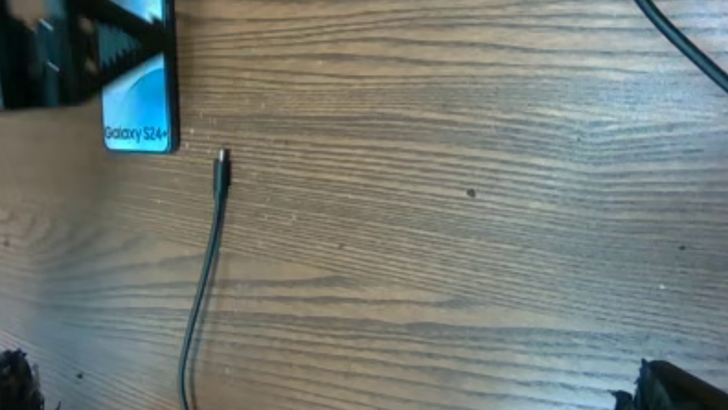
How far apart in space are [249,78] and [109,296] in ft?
0.742

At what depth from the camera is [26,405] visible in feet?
0.294

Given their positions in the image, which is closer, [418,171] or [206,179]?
[418,171]

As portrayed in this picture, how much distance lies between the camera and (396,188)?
0.315 meters

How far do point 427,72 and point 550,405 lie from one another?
16.9 centimetres

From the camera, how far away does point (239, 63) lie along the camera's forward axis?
14.19 inches

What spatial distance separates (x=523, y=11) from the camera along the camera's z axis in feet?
0.874

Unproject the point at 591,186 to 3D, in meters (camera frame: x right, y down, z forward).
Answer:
(0.099, -0.008, 0.263)

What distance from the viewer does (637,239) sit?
10.11 inches

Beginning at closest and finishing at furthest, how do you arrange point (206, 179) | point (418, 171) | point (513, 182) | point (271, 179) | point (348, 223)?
point (513, 182) → point (418, 171) → point (348, 223) → point (271, 179) → point (206, 179)

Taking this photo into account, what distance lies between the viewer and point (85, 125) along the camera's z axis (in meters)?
0.454

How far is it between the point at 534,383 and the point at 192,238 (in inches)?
9.30

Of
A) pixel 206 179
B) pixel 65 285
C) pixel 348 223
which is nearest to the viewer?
pixel 348 223

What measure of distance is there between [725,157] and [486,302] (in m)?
0.122

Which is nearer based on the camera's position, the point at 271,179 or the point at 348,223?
the point at 348,223

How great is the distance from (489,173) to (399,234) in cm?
6.0

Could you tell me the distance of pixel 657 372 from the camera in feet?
0.308

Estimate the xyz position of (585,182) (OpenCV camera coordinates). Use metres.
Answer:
(0.097, -0.010, 0.264)

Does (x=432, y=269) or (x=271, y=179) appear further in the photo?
(x=271, y=179)

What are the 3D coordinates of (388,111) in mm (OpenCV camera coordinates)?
(13, -49, 310)

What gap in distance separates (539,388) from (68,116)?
0.396 meters

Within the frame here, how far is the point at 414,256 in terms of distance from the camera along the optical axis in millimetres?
315

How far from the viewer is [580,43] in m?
0.256
